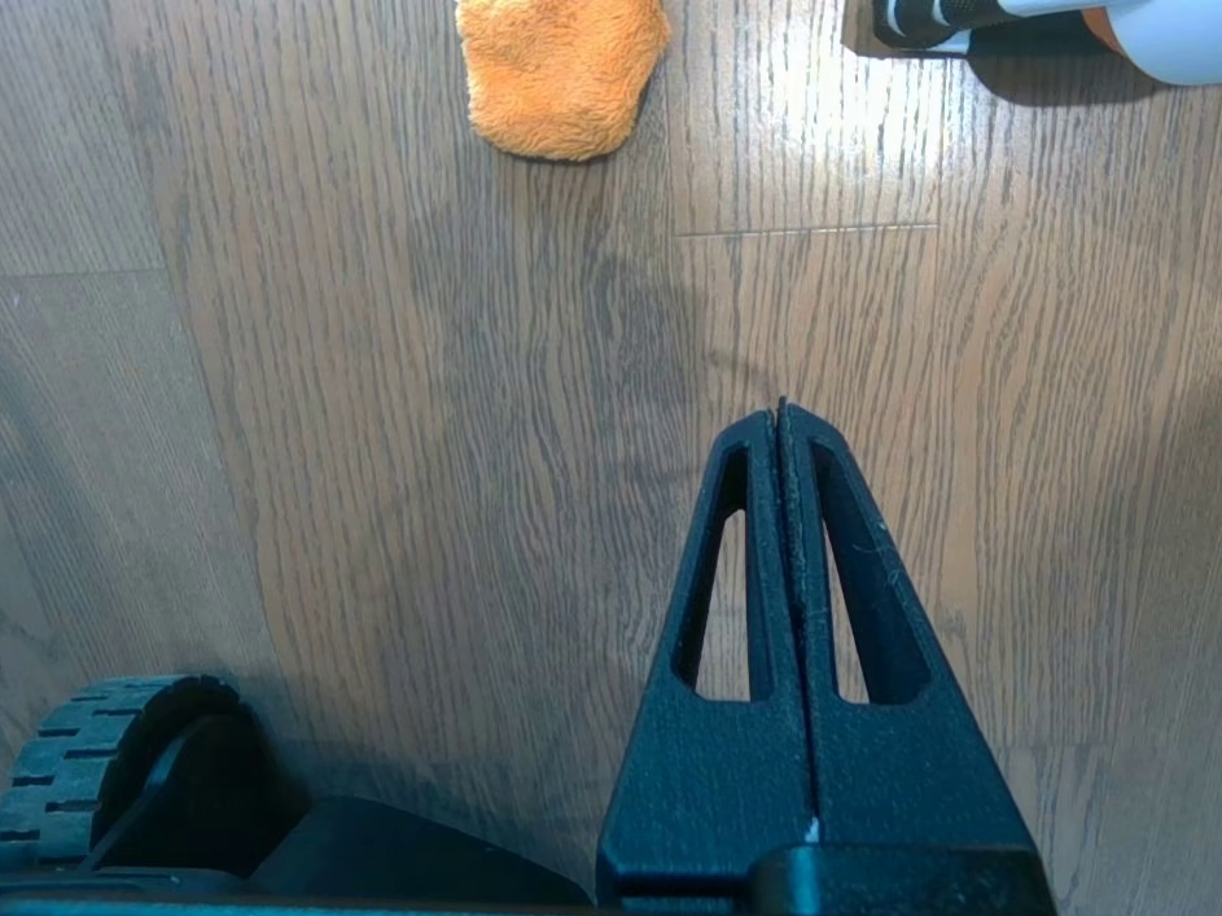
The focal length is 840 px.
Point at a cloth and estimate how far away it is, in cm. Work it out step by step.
Pixel: (560, 70)
Opposite edges: (467, 80), (648, 80)
Apparent size = 648 - 467 = 181 px
Real size: about 8.1 cm
Distance from the camera = focal length * real size / apparent size = 840 * 8.1 / 181 = 37.6 cm
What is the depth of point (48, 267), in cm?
41.5
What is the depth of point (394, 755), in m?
0.518
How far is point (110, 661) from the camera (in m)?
0.496
